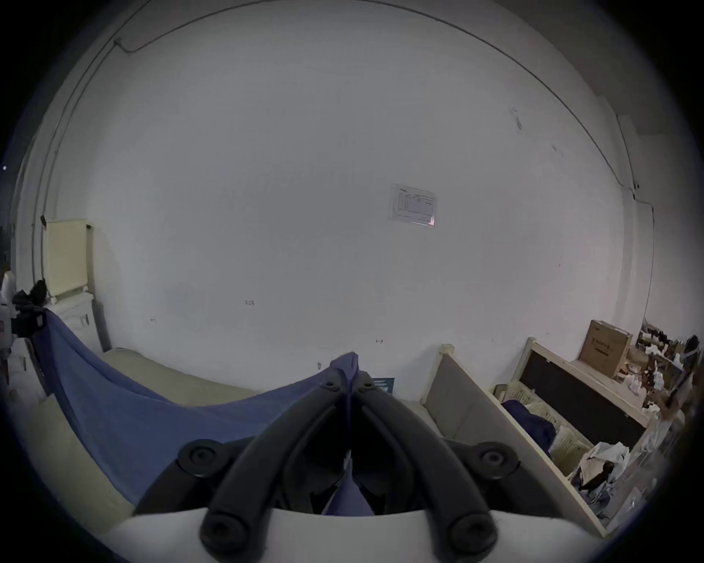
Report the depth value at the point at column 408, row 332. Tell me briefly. 96.4 cm, roughly.
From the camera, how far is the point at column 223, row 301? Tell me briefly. Its depth is about 82.3 cm.
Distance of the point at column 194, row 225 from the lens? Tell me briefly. I'd say 74.0 cm.
